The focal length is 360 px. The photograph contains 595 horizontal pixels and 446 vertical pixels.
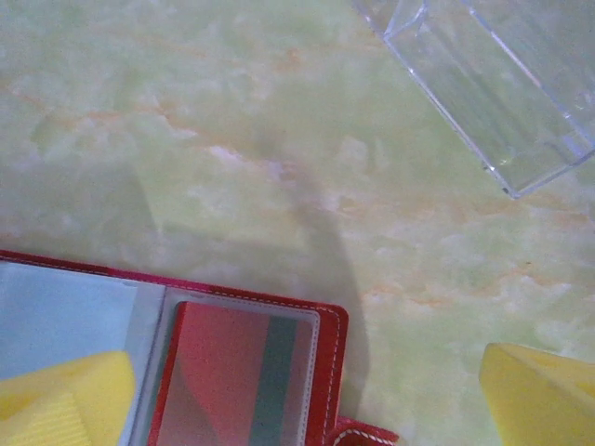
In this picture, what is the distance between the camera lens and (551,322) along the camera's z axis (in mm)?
149

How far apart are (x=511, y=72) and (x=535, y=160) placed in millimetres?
47

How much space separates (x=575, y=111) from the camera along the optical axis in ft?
0.562

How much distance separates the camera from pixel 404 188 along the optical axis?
16.2 cm

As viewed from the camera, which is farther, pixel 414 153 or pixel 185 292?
pixel 414 153

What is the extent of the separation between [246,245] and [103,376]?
0.267 feet

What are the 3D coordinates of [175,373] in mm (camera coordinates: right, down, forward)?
(-47, 56, 135)

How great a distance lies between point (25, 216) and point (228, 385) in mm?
116

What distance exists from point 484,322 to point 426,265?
0.033 metres

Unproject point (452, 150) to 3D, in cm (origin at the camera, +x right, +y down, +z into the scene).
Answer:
(7.0, -3.4, 16.6)

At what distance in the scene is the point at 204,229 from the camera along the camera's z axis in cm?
15.7

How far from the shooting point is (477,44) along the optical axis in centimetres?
17.9

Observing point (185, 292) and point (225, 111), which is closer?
point (185, 292)

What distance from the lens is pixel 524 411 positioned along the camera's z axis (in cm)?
7.7

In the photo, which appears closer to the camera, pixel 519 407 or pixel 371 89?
pixel 519 407

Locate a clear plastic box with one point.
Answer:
(493, 84)

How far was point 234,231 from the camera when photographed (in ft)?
0.515

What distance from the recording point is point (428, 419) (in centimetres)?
14.0
